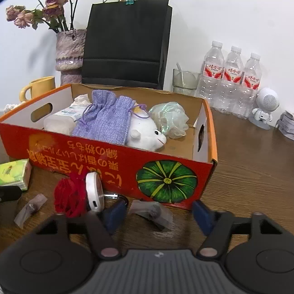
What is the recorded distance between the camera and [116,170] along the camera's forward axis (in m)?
0.17

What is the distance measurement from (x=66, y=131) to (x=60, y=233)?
0.729 feet

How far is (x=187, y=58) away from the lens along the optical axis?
19.40 inches

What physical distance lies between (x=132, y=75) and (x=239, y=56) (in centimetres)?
33.0

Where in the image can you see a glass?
(185, 81)

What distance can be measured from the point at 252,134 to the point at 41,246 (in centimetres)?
47.5

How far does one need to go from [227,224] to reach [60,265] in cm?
7.7

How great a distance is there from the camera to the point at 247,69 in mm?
407

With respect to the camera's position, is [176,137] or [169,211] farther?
[176,137]

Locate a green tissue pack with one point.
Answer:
[10, 174]

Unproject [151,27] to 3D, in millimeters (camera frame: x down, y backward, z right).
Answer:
(-325, -370, 6)

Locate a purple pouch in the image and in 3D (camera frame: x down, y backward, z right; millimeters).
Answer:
(107, 118), at (-41, -231, -55)

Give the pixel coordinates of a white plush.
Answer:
(146, 133)

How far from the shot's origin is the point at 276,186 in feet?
0.71

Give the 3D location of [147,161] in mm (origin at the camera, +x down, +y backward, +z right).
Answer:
(13, -150, 0)

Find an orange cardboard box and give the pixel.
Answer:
(118, 163)

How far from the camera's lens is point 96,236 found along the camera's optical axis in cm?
6.4

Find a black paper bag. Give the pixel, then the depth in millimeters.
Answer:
(125, 45), 416 millimeters

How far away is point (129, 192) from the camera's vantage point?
0.18 metres

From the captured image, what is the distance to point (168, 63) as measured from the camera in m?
0.52

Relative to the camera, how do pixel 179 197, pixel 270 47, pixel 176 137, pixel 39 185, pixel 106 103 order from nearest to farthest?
pixel 179 197 → pixel 39 185 → pixel 106 103 → pixel 176 137 → pixel 270 47

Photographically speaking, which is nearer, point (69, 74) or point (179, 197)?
point (179, 197)

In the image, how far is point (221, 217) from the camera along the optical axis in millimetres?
80
